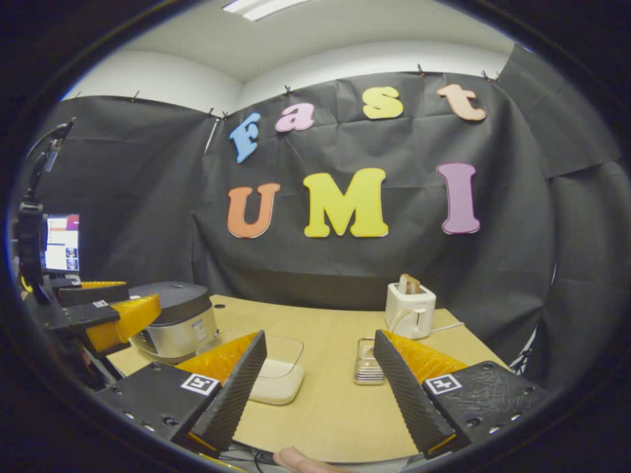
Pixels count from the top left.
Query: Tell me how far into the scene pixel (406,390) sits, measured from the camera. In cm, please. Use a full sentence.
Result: From where the picture was taken, pixel (406,390) is about 6.7 cm away.
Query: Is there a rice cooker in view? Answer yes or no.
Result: Yes
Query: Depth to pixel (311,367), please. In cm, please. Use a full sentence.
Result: The distance from the camera to pixel (311,367) comes out to 43.3 cm.
